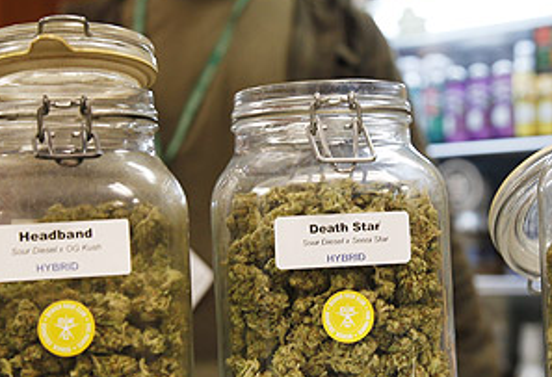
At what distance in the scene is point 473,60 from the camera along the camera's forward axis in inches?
114

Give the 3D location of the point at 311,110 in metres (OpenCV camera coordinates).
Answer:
(0.03, -0.06, 0.74)

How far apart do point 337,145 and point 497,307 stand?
6.56ft

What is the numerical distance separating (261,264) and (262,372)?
83mm

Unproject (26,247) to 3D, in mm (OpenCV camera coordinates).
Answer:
(-178, 43, 674)

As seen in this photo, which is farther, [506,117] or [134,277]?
[506,117]

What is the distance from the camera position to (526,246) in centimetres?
80

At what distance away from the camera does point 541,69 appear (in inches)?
107

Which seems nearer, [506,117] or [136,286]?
[136,286]

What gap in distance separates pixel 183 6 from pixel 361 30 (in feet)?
1.07

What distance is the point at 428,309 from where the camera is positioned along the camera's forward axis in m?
0.72

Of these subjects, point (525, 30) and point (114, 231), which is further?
point (525, 30)

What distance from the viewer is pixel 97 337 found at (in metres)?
0.68

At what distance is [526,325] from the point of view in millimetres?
2591

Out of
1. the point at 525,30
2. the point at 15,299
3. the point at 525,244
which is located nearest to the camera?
the point at 15,299

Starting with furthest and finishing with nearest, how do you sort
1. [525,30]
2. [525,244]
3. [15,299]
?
[525,30] > [525,244] > [15,299]

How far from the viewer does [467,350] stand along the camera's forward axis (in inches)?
59.6

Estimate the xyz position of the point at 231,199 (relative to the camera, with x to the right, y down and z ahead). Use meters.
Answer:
(-0.04, 0.01, 0.75)

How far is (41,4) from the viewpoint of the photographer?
4.10m

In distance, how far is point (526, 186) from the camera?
764 millimetres

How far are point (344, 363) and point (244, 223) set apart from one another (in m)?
0.13

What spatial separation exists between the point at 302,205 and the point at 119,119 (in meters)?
0.16

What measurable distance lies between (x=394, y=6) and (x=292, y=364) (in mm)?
2453
